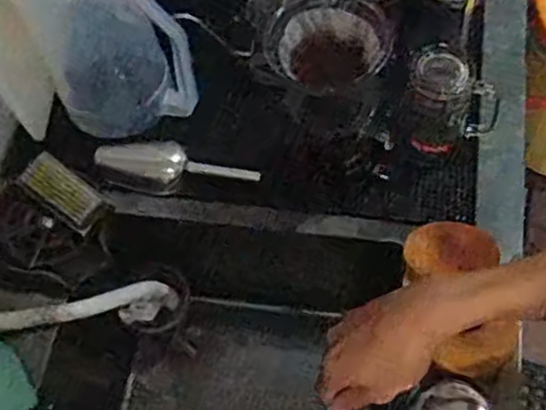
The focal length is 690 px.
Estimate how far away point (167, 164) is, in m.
0.762
